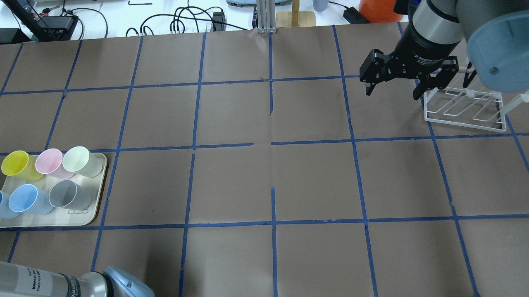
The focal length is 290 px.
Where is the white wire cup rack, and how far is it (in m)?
(477, 109), 0.888 m
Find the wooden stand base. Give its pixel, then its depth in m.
(294, 17), 1.139 m
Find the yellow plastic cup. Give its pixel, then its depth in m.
(17, 163), 0.848 m
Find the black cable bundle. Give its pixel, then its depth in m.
(216, 17), 1.215 m
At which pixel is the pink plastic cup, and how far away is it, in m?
(49, 161), 0.850 m
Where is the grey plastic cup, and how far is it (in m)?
(64, 193), 0.803 m
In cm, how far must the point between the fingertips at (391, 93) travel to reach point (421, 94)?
5.3
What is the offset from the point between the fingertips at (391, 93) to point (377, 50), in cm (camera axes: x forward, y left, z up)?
-8.8, 6.1, 5.3
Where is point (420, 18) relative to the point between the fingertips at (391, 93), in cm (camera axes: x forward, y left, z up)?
-18.0, 3.9, 6.6
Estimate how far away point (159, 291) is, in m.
0.731
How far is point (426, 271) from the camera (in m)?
0.718
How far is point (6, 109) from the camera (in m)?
0.993
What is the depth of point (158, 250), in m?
0.771
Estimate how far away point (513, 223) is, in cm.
75.0
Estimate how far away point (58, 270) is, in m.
0.768
